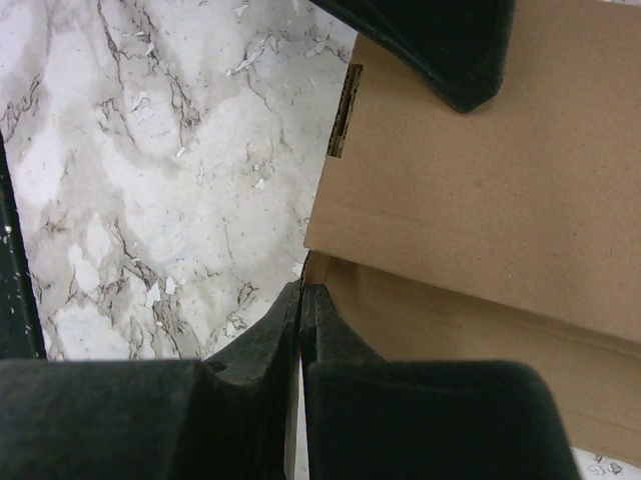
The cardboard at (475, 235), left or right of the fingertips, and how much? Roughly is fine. Right by 0.05 meters
